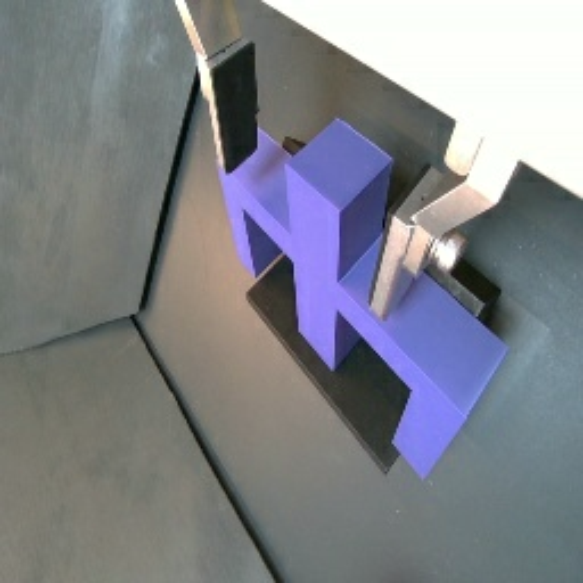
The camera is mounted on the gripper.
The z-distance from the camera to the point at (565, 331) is 163 millimetres.
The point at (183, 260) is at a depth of 342 millimetres.
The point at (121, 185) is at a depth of 334 millimetres.
